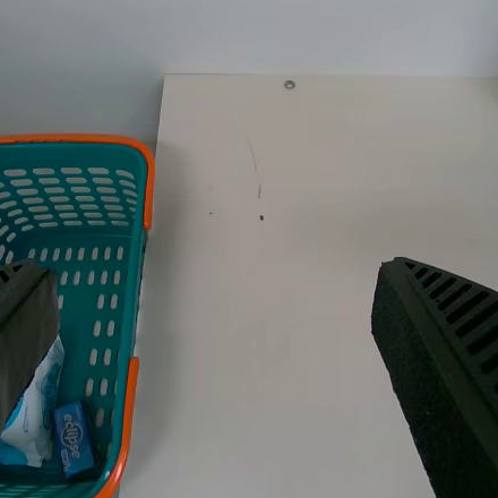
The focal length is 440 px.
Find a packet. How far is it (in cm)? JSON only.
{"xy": [74, 438], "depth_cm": 50.4}
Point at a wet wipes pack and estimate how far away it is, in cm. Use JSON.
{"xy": [36, 414], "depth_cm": 49.3}
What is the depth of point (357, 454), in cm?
39.2
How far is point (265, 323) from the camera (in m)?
0.45
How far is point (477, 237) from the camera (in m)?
0.49
